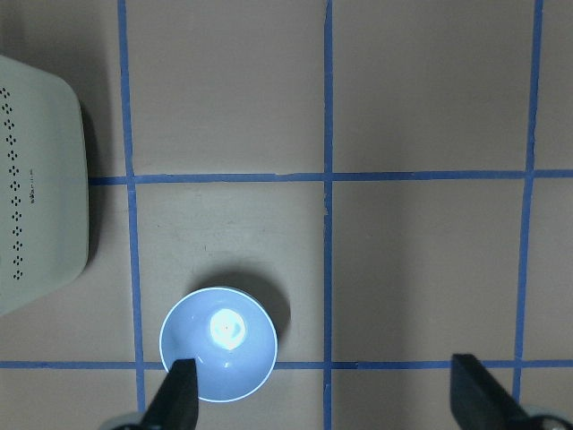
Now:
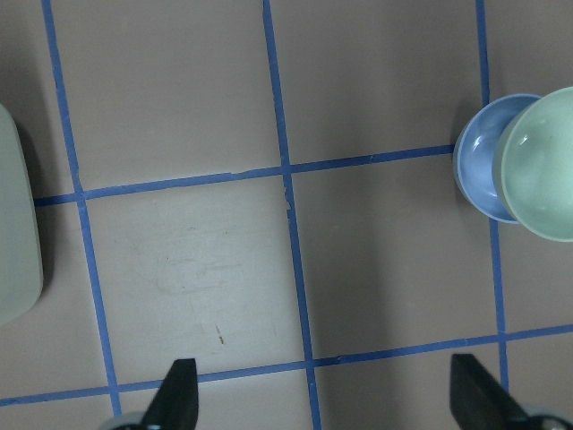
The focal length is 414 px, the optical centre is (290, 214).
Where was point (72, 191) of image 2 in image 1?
[124, 174]
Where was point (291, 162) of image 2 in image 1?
[334, 170]
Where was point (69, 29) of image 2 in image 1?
[139, 21]
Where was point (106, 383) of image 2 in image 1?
[134, 359]
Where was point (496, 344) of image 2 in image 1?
[511, 369]
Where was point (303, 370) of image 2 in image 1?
[321, 370]
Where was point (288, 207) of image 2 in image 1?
[326, 213]
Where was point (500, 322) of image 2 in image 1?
[517, 348]
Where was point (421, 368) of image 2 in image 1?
[435, 383]
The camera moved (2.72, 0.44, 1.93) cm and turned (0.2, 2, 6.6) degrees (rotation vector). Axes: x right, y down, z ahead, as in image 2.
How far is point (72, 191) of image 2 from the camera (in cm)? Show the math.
Match in image 1: (124, 174)
Lens distortion: small
Corrected for the turn = (124, 174) rotated by (-0.2, -2, -6.6) degrees = (104, 195)
Disparity in x = 104 - 72 = 32 px
Pixels from centre = 104 - 290 = -186 px
Depth = (focal length · move right - pixels from centre · move ahead) / disparity = (414 · 2.72 - (-186) · 1.93) / 32 = (1126.08 - (-358.98)) / 32 = 1485.06 / 32 = 46.4 cm
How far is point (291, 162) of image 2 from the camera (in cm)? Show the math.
Match in image 1: (334, 170)
Lens distortion: small
Corrected for the turn = (334, 170) rotated by (-0.2, -2, -6.6) degrees = (314, 168)
Disparity in x = 314 - 291 = 23 px
Pixels from centre = 314 - 290 = 24 px
Depth = (focal length · move right - pixels from centre · move ahead) / disparity = (414 · 2.72 - 24 · 1.93) / 23 = (1126.08 - 46.32) / 23 = 1079.76 / 23 = 46.9 cm
